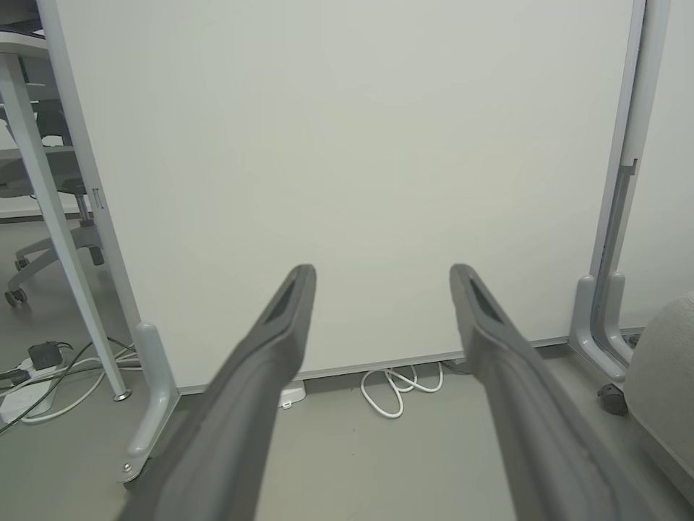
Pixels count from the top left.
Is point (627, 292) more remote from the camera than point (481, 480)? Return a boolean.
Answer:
True
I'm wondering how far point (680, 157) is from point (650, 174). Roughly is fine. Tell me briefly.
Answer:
Looks like 3 inches.
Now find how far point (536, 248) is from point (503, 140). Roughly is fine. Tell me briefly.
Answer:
10 inches or so.
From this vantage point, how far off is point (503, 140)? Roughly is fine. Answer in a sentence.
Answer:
That's 25 inches.
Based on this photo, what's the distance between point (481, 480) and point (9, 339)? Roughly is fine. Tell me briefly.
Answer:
About 61 inches, straight-line.
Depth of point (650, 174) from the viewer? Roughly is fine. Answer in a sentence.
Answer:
It's roughly 26 inches from the lens.
